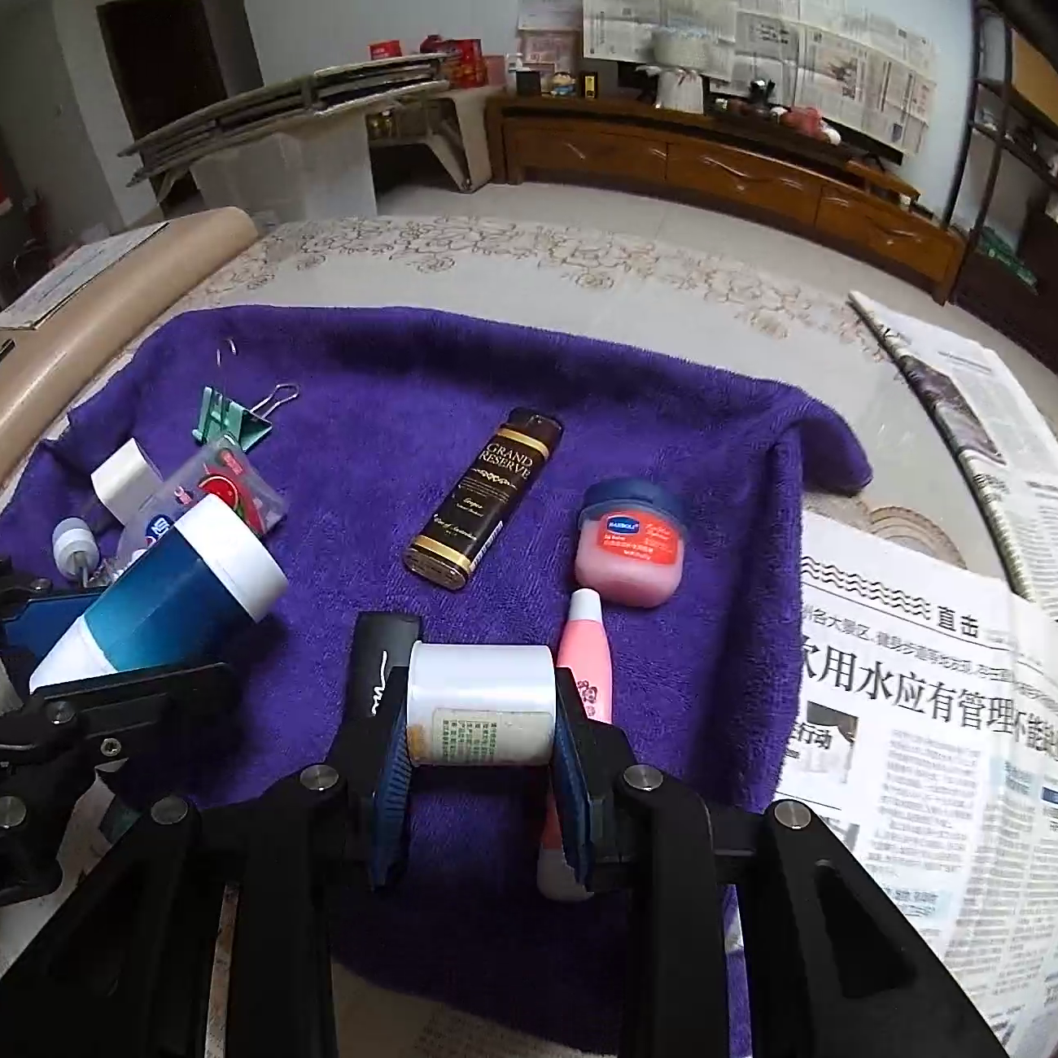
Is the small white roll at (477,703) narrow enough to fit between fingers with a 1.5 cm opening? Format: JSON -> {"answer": false}
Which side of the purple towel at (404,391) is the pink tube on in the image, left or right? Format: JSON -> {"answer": "right"}
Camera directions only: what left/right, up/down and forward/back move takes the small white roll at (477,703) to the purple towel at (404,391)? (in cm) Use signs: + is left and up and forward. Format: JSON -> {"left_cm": 3.3, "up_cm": 10.4, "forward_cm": 11.7}
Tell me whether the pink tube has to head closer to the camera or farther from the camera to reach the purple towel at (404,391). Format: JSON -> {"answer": "farther"}
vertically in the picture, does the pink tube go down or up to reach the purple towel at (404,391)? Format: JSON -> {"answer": "up"}
